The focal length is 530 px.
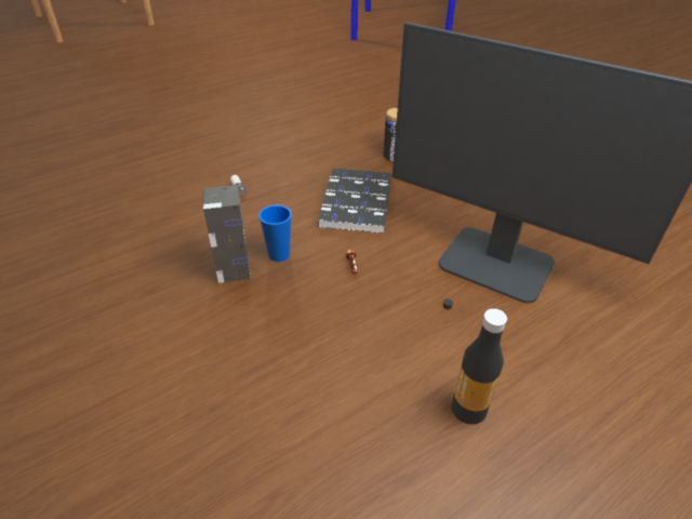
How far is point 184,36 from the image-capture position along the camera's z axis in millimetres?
2226

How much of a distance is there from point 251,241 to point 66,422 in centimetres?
52.8

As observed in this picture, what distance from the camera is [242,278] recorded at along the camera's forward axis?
44.60 inches

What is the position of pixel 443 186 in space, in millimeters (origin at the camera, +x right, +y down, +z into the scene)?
(208, -155, 1133)

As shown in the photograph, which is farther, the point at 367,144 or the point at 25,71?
the point at 25,71

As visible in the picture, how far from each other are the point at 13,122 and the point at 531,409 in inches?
66.03

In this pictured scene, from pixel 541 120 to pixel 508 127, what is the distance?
6.0cm

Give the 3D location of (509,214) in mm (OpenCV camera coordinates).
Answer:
(333, -91, 1085)

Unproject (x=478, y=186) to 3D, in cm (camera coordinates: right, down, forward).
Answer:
(27.0, -14.9, 108.7)

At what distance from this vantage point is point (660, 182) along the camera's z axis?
2.926 feet

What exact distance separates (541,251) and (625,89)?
0.451 meters

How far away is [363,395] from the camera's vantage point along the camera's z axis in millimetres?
925

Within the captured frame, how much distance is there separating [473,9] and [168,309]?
217.1 cm

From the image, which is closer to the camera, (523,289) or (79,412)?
(79,412)

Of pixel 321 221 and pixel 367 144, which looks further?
pixel 367 144

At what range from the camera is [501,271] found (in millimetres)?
1148

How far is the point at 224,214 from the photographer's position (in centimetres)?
101.7

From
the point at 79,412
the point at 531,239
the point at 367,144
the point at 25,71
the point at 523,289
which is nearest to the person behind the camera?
the point at 79,412

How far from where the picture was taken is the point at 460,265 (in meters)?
1.163

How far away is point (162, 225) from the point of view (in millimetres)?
1274

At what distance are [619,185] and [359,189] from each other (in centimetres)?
61.5

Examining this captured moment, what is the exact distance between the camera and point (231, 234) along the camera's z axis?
1.051 meters

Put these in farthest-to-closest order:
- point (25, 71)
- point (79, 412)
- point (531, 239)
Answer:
point (25, 71) > point (531, 239) > point (79, 412)
